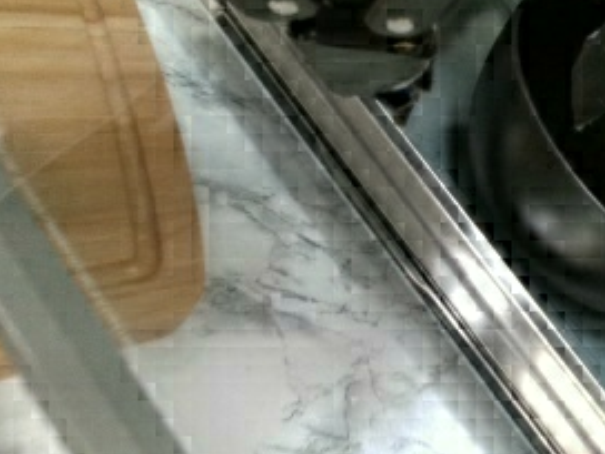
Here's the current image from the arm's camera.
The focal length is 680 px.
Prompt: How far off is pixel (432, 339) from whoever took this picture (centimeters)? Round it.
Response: approx. 30 centimeters

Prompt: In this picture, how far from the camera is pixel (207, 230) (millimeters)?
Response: approx. 281 millimeters

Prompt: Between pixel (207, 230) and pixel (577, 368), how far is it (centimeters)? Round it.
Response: approx. 16 centimeters

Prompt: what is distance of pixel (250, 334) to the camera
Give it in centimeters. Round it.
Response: approx. 26 centimeters

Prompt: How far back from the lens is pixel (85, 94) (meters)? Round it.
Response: approx. 0.27 meters

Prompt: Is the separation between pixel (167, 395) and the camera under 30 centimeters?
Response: yep

